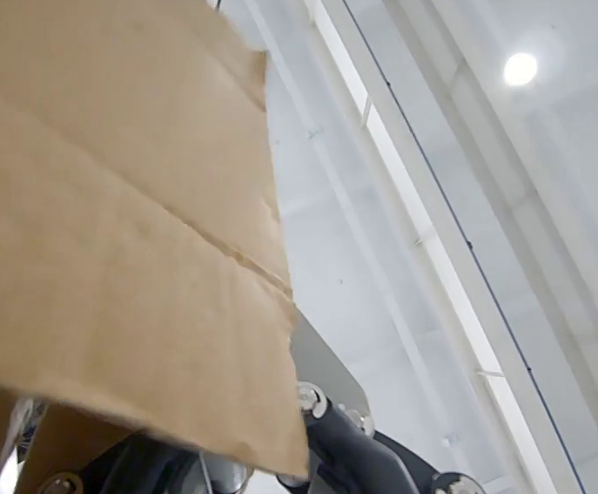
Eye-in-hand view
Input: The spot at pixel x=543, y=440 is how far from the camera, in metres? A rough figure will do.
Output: 4.11
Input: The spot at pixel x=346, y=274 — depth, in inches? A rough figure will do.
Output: 221
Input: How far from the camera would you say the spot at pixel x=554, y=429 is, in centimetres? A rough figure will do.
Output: 412
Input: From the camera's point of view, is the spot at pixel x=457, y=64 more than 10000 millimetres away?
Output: No
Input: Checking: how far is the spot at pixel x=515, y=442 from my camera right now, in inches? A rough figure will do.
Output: 176
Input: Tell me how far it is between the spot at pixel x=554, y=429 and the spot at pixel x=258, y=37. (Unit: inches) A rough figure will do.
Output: 244
